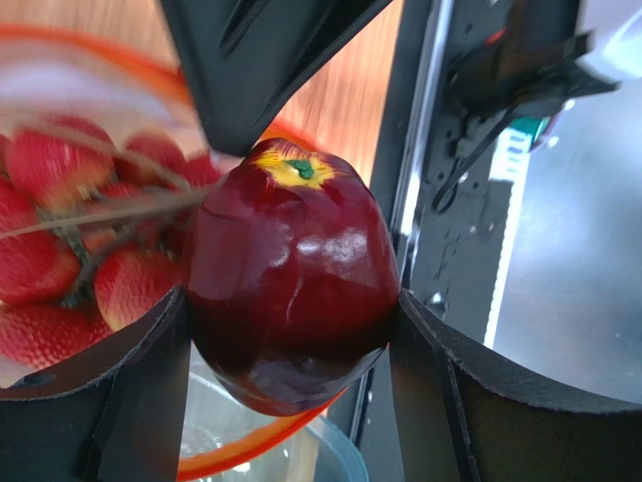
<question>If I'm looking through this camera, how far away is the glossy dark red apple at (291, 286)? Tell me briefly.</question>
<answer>Depth: 0.110 m.</answer>
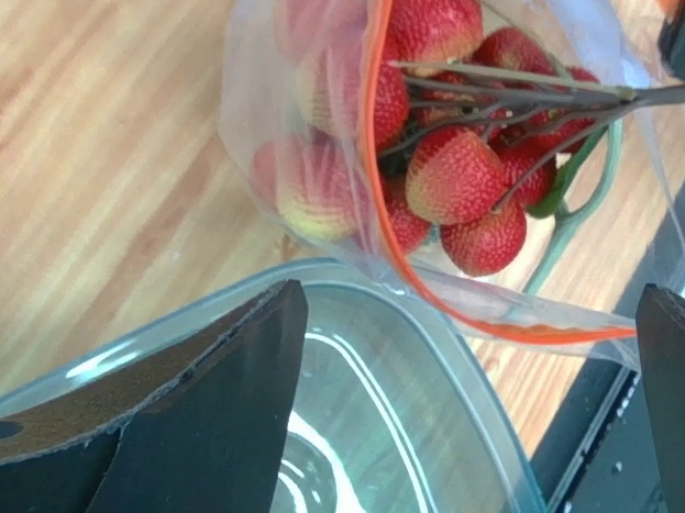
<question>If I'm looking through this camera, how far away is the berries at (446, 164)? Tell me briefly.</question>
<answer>Depth: 0.249 m.</answer>
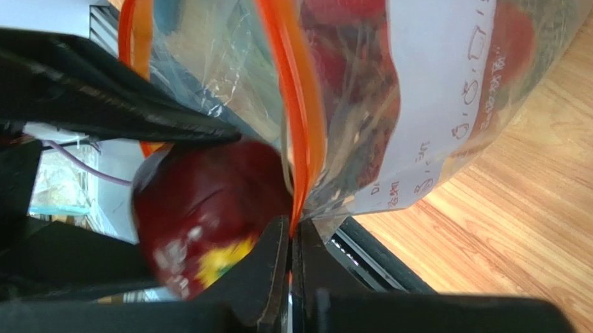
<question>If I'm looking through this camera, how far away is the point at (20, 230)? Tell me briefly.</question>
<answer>Depth: 0.175 m.</answer>
